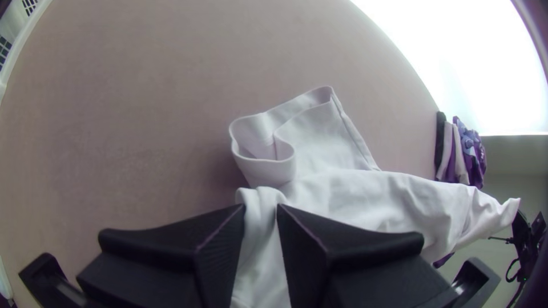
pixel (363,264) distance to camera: 1.5 in
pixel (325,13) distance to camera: 8.6 in
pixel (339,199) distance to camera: 6.9 in
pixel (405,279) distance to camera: 1.3 in
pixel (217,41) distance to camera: 6.4 in
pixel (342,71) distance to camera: 8.9 in
